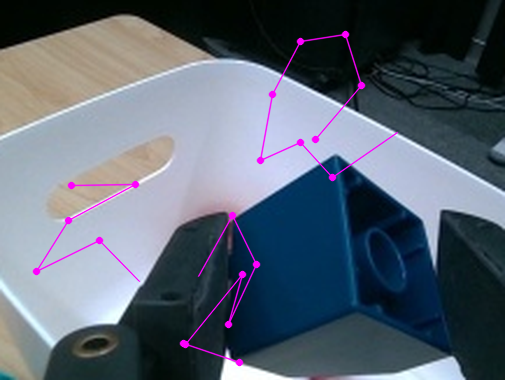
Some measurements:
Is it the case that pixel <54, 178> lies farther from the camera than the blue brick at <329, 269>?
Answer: Yes.
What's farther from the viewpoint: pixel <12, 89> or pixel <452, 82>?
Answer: Pixel <452, 82>.
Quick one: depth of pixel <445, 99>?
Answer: 1970mm.
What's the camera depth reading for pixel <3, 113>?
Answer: 493mm.
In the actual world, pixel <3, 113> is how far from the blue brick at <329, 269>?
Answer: 483mm.
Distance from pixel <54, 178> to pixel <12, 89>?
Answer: 314mm.
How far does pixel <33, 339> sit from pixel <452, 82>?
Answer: 2136mm.
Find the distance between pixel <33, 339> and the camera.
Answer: 185mm.
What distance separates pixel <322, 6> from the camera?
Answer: 1569mm.
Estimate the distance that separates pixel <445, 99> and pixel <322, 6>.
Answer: 710mm.
